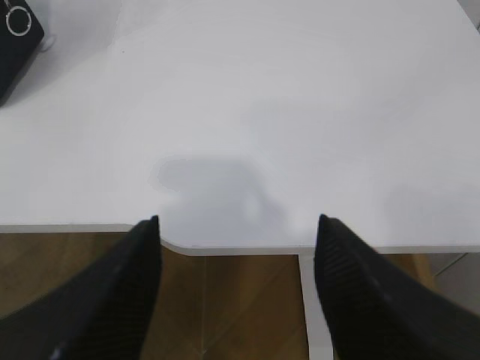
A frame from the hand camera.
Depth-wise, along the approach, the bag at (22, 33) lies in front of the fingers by 35 centimeters.
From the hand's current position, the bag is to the left.
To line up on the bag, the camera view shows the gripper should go up.
